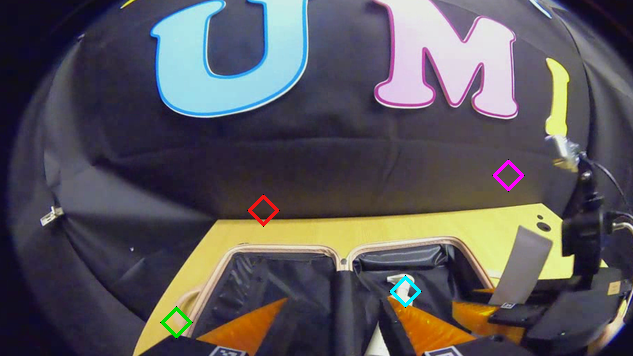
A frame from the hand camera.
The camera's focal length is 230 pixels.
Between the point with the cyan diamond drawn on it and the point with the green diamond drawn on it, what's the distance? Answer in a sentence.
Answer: The distance is about 399 millimetres.
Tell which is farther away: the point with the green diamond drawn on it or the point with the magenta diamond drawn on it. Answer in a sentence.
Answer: I think the point with the magenta diamond drawn on it.
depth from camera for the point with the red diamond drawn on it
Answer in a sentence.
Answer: I'd estimate 550 millimetres.
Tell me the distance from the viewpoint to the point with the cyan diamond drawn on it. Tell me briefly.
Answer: Estimated at 292 millimetres.
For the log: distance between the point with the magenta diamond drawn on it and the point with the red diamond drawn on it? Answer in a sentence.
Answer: I'd say 677 millimetres.
